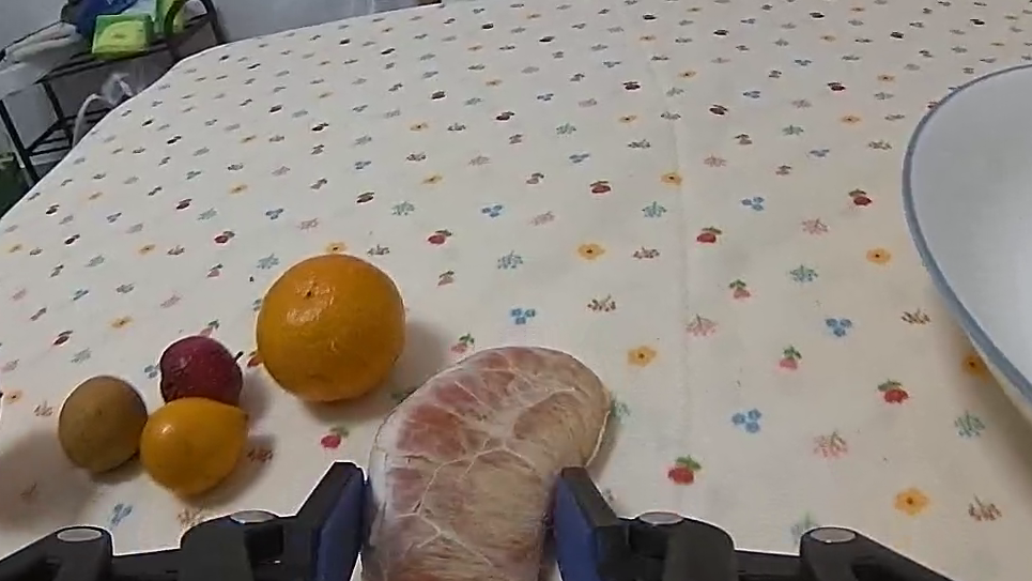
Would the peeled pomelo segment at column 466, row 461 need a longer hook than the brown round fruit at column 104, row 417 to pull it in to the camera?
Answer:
no
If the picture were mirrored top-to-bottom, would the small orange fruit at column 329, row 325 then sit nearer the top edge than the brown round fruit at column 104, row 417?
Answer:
no
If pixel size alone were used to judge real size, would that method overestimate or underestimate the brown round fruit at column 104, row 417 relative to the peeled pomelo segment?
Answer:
underestimate
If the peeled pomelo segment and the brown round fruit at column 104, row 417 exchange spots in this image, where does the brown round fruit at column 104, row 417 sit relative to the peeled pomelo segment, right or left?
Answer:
right
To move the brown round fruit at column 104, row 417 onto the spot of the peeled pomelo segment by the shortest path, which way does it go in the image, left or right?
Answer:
right
